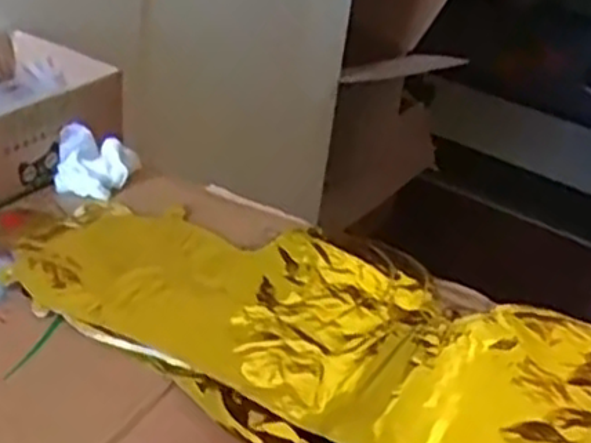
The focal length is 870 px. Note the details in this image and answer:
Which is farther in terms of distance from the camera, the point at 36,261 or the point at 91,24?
the point at 91,24

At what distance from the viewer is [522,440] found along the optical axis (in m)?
0.49

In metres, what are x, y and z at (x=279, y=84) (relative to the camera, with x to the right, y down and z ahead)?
(-0.028, -0.240, 1.536)

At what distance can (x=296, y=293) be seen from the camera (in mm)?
596

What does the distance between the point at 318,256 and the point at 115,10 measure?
1.387 ft

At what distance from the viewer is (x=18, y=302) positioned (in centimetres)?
55.2

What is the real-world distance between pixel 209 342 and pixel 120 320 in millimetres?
58

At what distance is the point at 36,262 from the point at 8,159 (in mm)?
107

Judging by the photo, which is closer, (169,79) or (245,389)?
(245,389)

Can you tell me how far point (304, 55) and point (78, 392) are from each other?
3.590ft

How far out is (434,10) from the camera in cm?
170.7

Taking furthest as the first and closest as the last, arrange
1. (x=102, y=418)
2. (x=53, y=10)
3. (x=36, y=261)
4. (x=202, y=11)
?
1. (x=202, y=11)
2. (x=53, y=10)
3. (x=36, y=261)
4. (x=102, y=418)

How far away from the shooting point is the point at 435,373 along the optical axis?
0.53m

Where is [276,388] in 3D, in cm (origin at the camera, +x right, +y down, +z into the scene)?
(-1.1, 9.7, 50.1)

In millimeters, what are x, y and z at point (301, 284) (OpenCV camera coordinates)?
(4, 44, 602)

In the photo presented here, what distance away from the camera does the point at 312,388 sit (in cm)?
50.8

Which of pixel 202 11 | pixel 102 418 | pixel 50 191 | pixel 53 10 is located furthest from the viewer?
pixel 202 11

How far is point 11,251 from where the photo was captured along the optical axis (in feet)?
1.92

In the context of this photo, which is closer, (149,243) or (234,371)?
(234,371)

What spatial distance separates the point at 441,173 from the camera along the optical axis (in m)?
2.25

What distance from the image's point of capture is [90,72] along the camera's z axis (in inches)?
28.75

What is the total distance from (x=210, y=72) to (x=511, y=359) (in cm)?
107.5

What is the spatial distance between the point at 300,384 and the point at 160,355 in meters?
0.09
